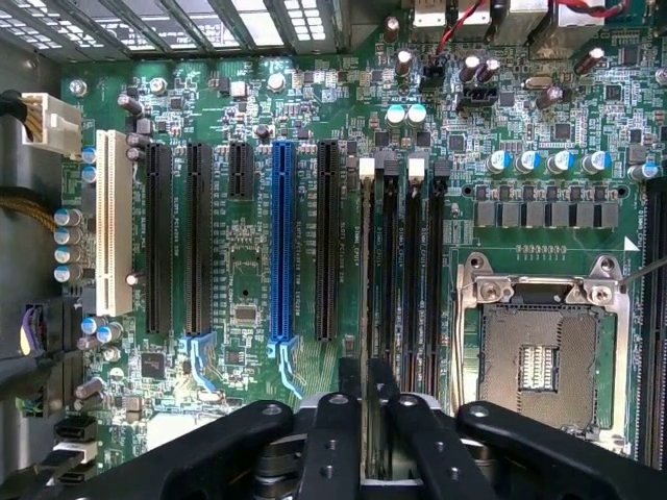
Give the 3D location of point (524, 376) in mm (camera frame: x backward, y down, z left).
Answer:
(-183, 55, -86)

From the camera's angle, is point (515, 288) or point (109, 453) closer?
point (515, 288)

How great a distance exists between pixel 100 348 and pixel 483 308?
0.19m

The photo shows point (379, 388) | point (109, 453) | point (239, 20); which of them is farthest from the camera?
point (109, 453)

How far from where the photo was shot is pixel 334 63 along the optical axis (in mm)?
190

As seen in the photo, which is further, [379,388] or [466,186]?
[466,186]

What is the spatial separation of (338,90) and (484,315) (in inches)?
4.84

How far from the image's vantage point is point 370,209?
18.6 centimetres

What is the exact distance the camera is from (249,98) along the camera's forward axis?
0.639 feet

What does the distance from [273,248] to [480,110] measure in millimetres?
112

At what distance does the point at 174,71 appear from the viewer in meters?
0.20

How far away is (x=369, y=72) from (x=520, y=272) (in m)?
0.11

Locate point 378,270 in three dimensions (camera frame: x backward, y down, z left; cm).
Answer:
(-18.9, 0.7, -2.1)

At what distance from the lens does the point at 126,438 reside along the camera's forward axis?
0.21 metres

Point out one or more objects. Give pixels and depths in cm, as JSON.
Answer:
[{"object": "motherboard", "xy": [241, 302], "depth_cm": 19.8}]

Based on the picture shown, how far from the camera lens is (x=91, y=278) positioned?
0.20m

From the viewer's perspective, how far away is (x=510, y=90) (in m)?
0.18

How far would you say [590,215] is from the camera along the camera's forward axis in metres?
0.17
